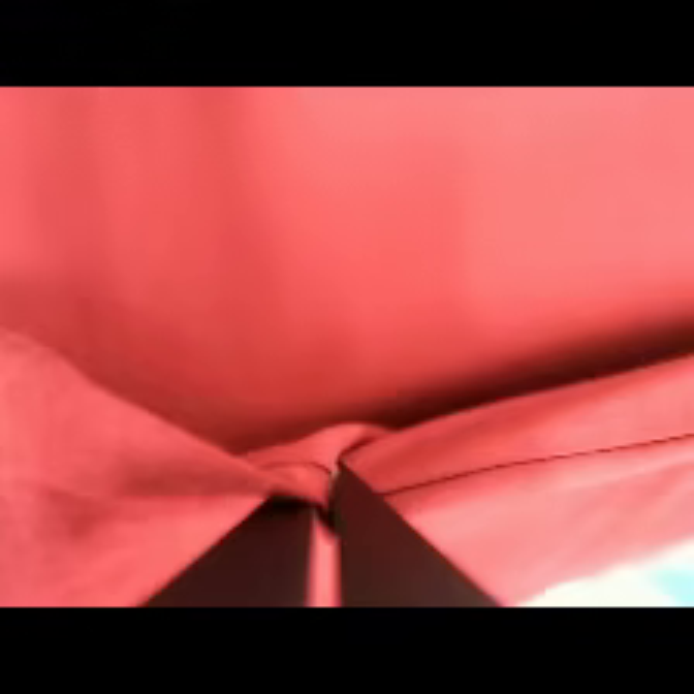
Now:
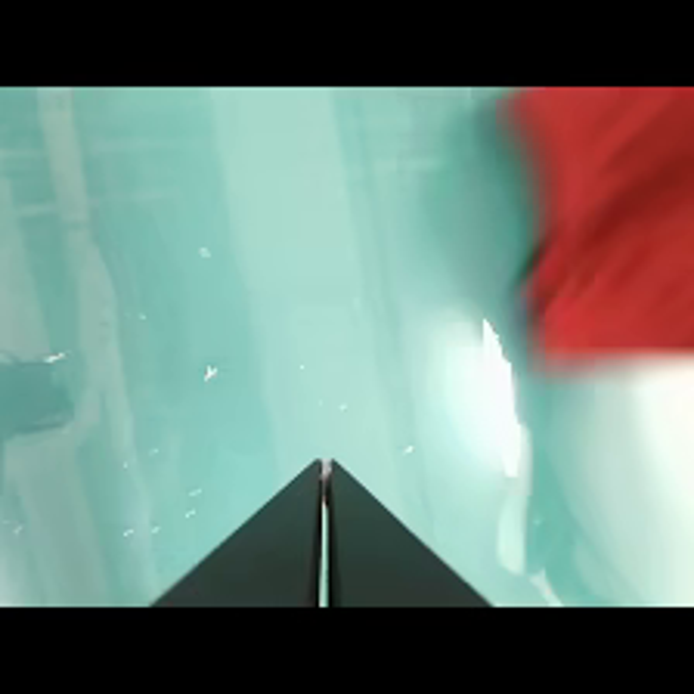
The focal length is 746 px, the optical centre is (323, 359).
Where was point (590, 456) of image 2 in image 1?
out of view
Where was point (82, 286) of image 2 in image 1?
out of view
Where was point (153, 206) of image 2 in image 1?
out of view
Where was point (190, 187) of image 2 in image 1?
out of view
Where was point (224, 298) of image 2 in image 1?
out of view
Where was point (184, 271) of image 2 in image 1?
out of view
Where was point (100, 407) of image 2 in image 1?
out of view
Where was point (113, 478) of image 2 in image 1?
out of view
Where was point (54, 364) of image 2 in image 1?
out of view
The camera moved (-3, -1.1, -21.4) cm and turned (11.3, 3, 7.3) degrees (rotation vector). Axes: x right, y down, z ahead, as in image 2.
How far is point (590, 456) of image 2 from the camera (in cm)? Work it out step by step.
Same point in image 1: out of view, so can't triangulate
Depth ≈ 50.1 cm
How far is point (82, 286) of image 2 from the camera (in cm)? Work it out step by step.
Same point in image 1: out of view, so can't triangulate
Depth ≈ 34.9 cm
